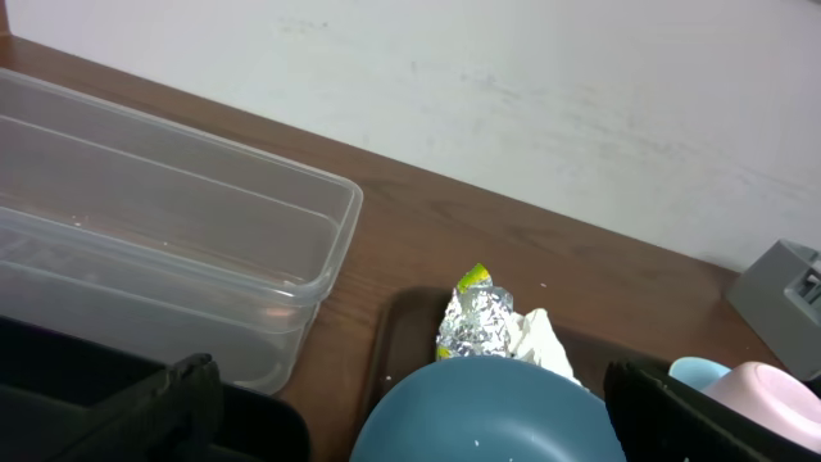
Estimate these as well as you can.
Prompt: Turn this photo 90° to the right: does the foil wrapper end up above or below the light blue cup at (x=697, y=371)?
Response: above

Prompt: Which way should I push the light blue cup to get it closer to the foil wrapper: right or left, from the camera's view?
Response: left

